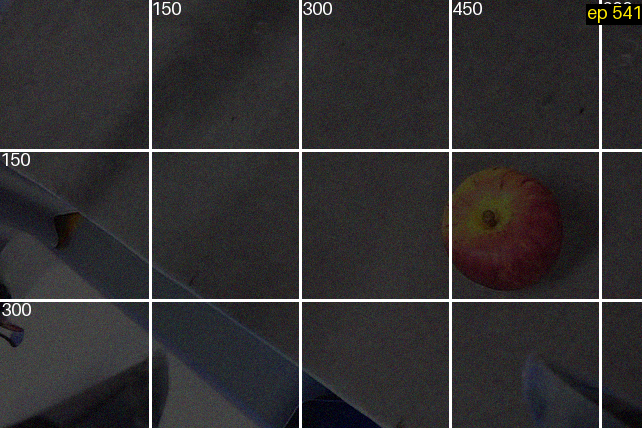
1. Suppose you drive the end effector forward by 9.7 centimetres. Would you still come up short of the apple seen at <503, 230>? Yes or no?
Yes
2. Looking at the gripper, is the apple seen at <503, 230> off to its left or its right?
Right
